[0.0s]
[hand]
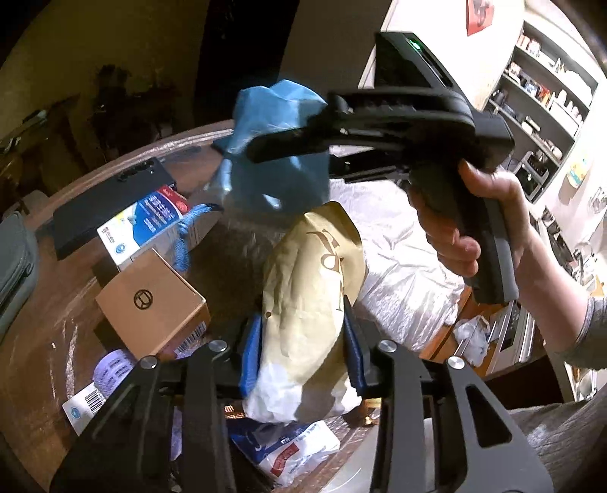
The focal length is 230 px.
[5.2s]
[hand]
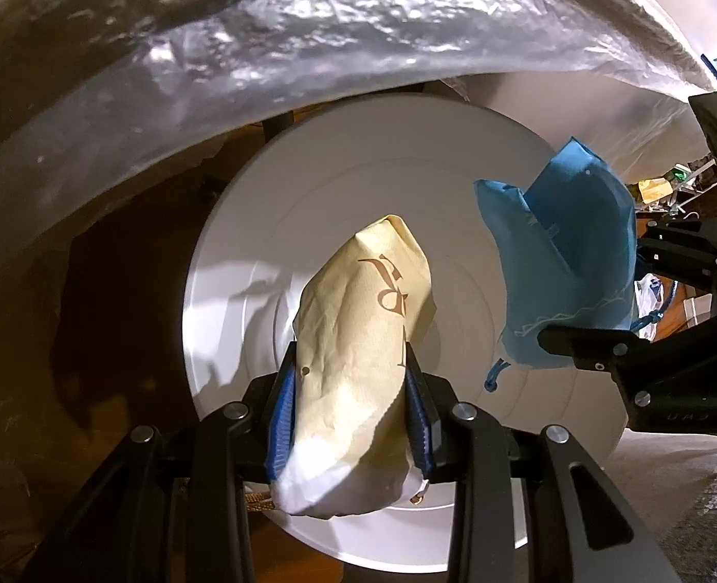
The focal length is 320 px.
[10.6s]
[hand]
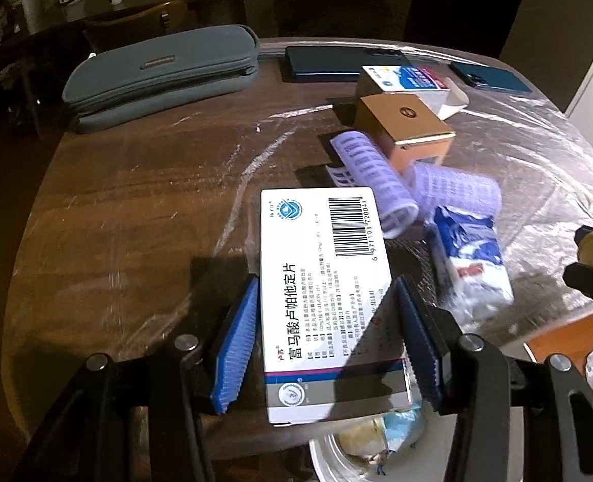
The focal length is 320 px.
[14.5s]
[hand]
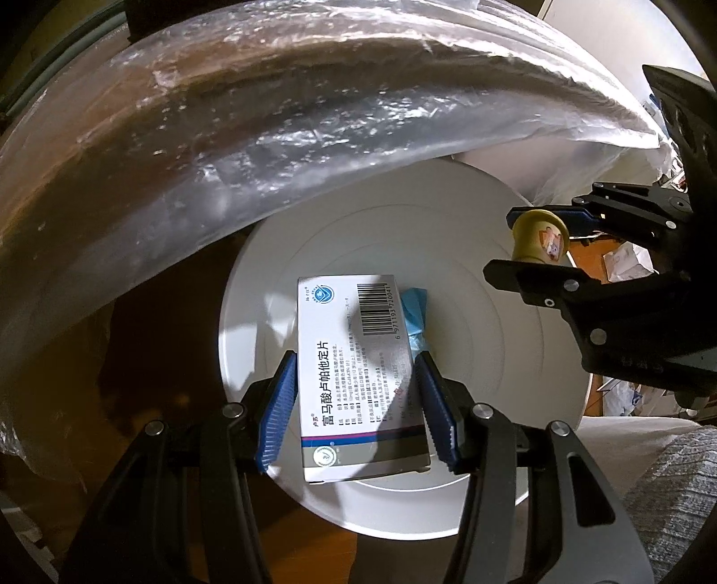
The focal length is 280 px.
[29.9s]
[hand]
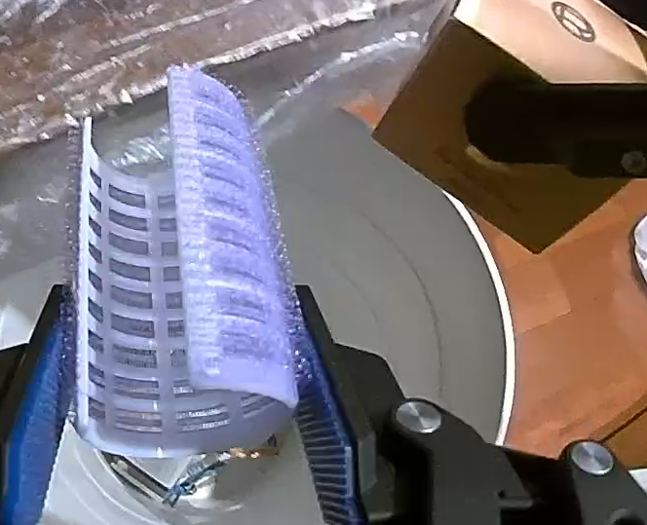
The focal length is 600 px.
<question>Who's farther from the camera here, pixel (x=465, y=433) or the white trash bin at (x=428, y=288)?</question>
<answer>the white trash bin at (x=428, y=288)</answer>
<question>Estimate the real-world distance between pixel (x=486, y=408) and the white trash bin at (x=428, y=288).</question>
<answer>roughly 76 millimetres</answer>
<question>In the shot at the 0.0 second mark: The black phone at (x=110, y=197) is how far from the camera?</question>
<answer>roughly 171 millimetres</answer>
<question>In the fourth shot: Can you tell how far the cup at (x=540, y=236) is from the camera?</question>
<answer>roughly 115 millimetres</answer>
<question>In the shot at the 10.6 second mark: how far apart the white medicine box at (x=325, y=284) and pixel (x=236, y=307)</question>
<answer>roughly 33 millimetres</answer>
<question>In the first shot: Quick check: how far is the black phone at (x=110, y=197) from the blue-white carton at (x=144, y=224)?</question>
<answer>roughly 94 millimetres</answer>
